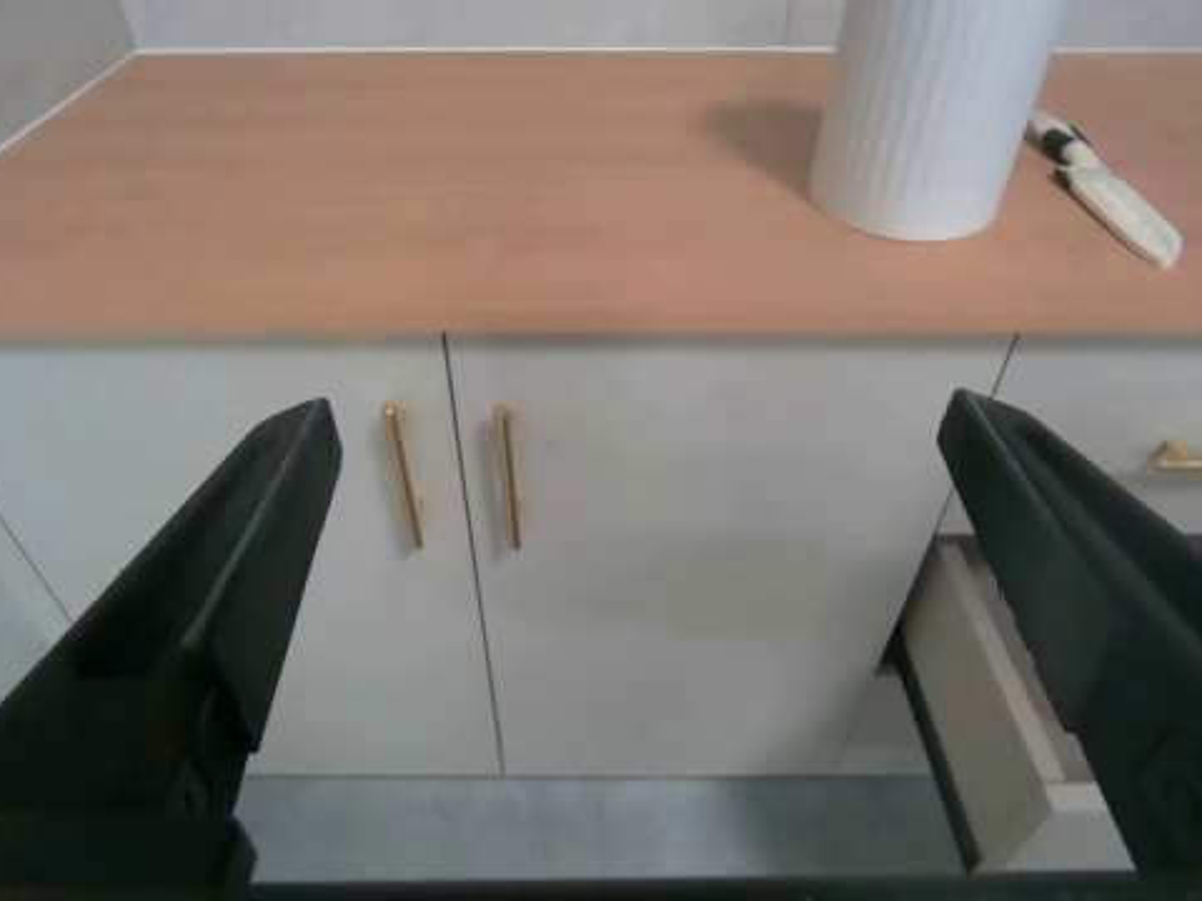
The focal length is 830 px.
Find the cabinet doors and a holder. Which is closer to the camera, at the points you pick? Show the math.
Cabinet doors: pixel (449, 526), depth ≈ 68.7 cm
Holder: pixel (925, 113), depth ≈ 55.3 cm
Comparison: 55.3 < 68.7
Answer: holder
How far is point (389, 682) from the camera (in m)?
0.87
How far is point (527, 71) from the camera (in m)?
0.90
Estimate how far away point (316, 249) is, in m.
0.59
